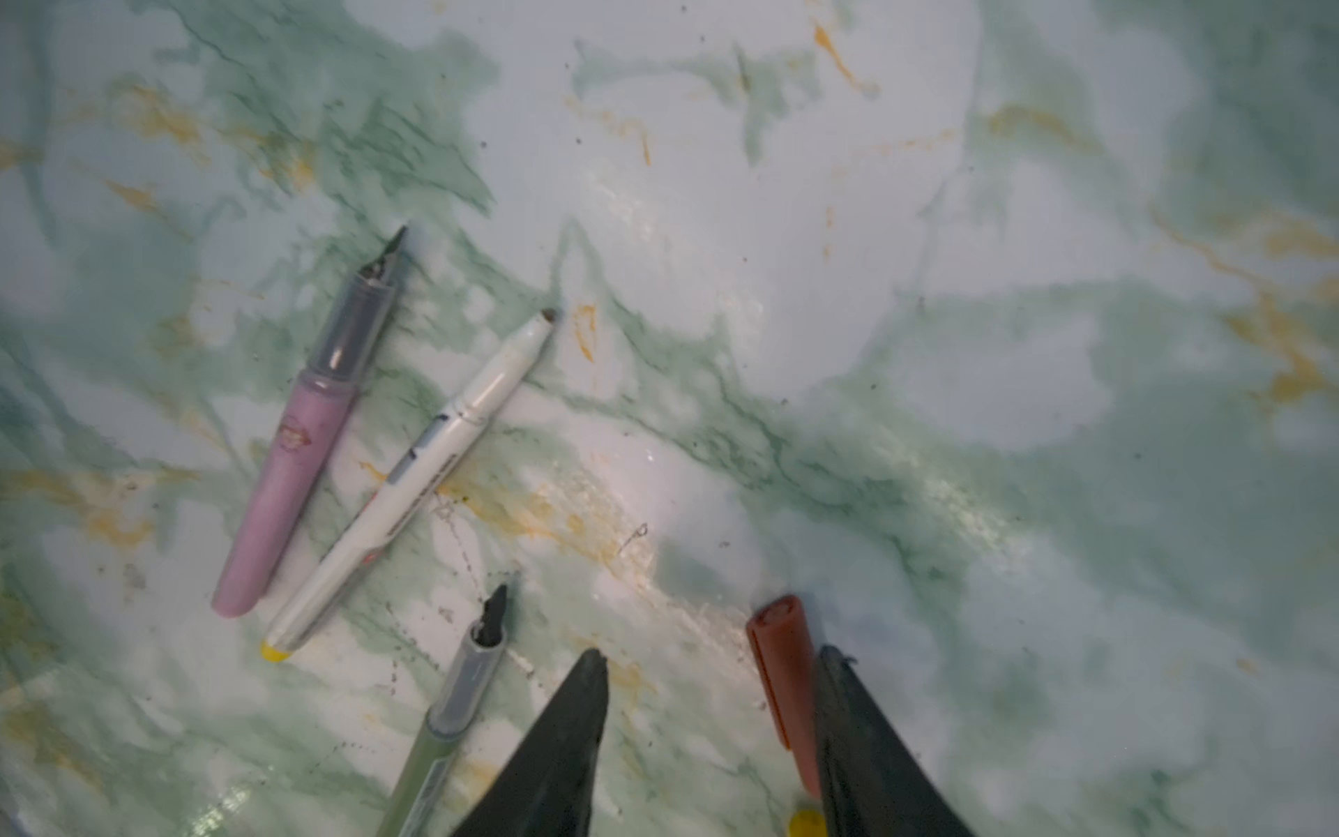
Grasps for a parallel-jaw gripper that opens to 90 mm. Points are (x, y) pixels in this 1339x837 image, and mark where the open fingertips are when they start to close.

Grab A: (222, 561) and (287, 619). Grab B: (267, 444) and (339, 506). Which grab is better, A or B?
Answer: B

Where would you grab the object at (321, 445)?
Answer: [[273, 400], [365, 478]]

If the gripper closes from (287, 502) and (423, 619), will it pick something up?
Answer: No

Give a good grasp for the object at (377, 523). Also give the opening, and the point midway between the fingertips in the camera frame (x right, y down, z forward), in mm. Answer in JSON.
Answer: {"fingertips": [[366, 453], [447, 548]], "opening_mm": 32, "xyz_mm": [-80, 23, 123]}

